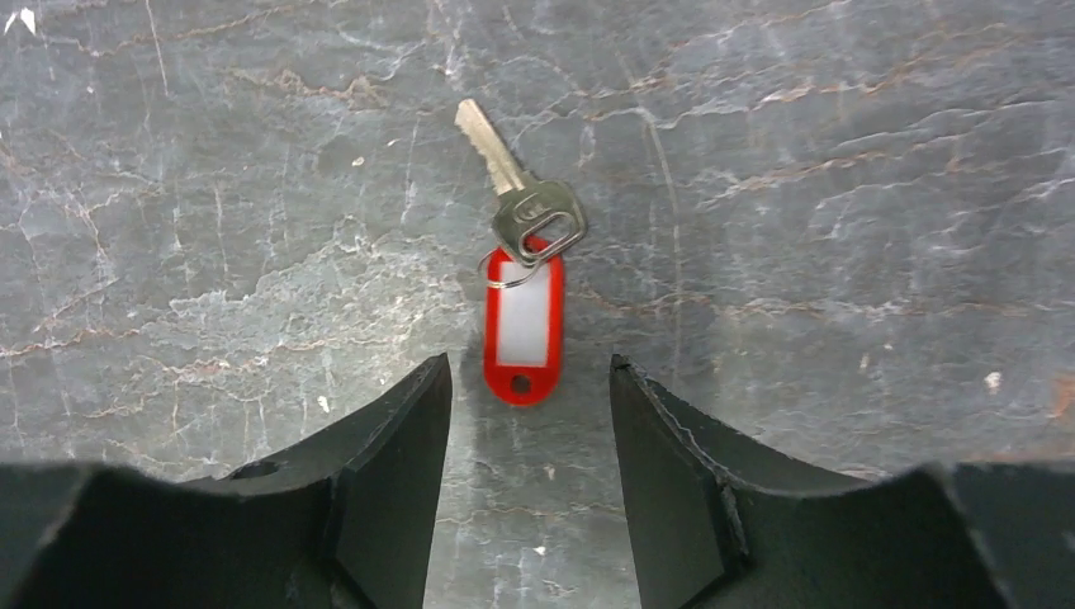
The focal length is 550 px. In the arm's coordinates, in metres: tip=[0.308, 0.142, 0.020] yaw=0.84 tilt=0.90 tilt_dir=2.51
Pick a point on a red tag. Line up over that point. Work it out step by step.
Red tag: pixel (524, 307)
Spot straight below the gripper: (532, 364)
Error right in the image ≈ -0.003 m
Error up in the image ≈ 0.016 m
Image right, in the arm's axes = (cos(yaw), sin(yaw)) = (cos(0.84), sin(0.84)) = (0.667, 0.745)
Image up, in the arm's axes = (-sin(yaw), cos(yaw)) = (-0.745, 0.667)
Move = error right * image right + error up * image up = -0.003 * (0.667, 0.745) + 0.016 * (-0.745, 0.667) = (-0.014, 0.008) m
New position = tip + move = (0.308, 0.142) + (-0.014, 0.008) = (0.294, 0.150) m
Length of the move = sqrt((-0.014)^2 + 0.008^2) = 0.016 m
Already lined up (within 0.02 m)? 0.016 < 0.02, so yes
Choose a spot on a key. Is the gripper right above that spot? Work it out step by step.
Key: pixel (539, 203)
Spot straight below the gripper: (532, 364)
Error right in the image ≈ 0.003 m
Error up in the image ≈ 0.047 m
Image right, in the arm's axes = (cos(yaw), sin(yaw)) = (cos(0.84), sin(0.84)) = (0.667, 0.745)
Image up, in the arm's axes = (-sin(yaw), cos(yaw)) = (-0.745, 0.667)
Move = error right * image right + error up * image up = 0.003 * (0.667, 0.745) + 0.047 * (-0.745, 0.667) = (-0.033, 0.034) m
New position = tip + move = (0.308, 0.142) + (-0.033, 0.034) = (0.275, 0.176) m
Length of the move = sqrt((-0.033)^2 + 0.034^2) = 0.047 m
Lined up (within 0.02 m)? 0.047 >= 0.02, so no
